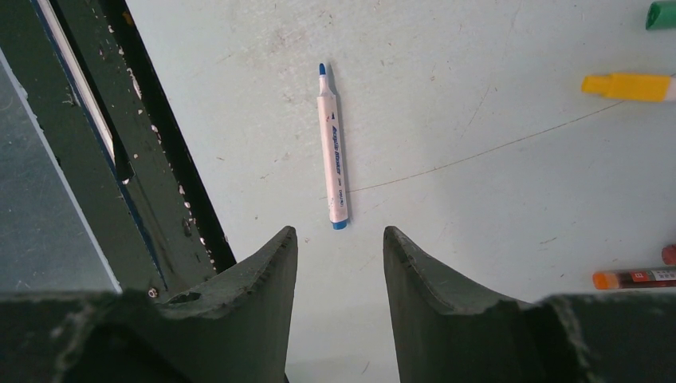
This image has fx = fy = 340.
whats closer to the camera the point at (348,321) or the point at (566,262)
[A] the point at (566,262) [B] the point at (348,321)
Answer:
[A] the point at (566,262)
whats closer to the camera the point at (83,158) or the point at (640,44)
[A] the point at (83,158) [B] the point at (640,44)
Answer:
[B] the point at (640,44)
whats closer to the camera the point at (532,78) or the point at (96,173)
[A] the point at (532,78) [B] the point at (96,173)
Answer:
[A] the point at (532,78)
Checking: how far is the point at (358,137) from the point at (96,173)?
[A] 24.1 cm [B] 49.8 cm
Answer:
[A] 24.1 cm
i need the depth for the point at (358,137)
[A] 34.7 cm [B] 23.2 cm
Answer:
[B] 23.2 cm
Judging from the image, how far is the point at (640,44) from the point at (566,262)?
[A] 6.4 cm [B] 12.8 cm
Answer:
[B] 12.8 cm
